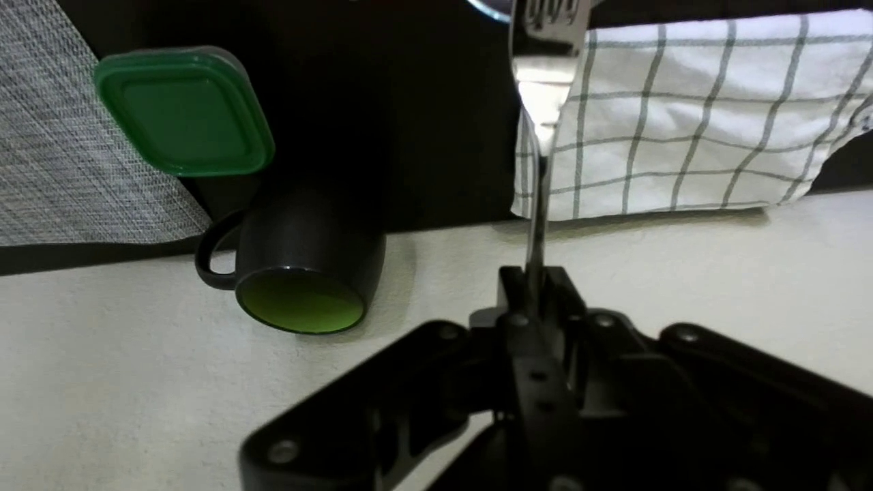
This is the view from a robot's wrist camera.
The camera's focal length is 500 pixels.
How wide is the squarish green-lidded plastic container from the gripper's point of view? Tell me briefly. Answer: 9.0 cm, roughly.
What's the as-the-crow-flies distance from the squarish green-lidded plastic container at column 184, row 116 to the shiny silver metal fork at column 543, row 122? Tell me briefly. Answer: Around 24.2 cm.
Of the shiny silver metal fork and the dark mug, which sits deeper in the scene? Answer in a sentence. Answer: The dark mug is the farther one.
